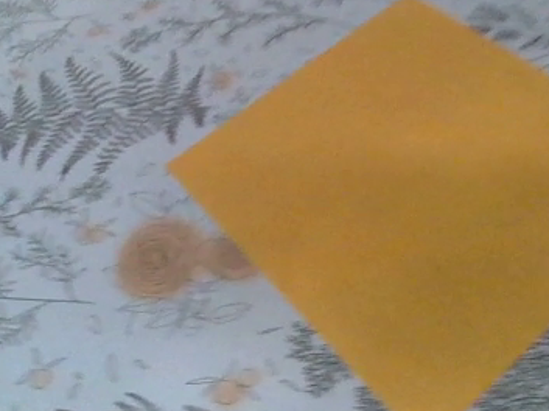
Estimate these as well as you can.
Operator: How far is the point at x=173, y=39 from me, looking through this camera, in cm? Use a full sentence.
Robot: The camera is separated from the point at x=173, y=39 by 39.7 cm.
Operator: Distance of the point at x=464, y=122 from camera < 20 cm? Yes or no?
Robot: No.
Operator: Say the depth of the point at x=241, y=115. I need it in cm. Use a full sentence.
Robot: Looking through the camera, the point at x=241, y=115 is about 35.5 cm away.
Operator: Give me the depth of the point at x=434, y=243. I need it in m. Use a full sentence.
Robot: Seen from the camera, the point at x=434, y=243 lies at a depth of 0.298 m.
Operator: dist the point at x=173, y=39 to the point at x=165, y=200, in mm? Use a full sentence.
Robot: The estimated distance from the point at x=165, y=200 to the point at x=173, y=39 is 126 mm.
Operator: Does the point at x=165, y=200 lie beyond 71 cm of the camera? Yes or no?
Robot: No.
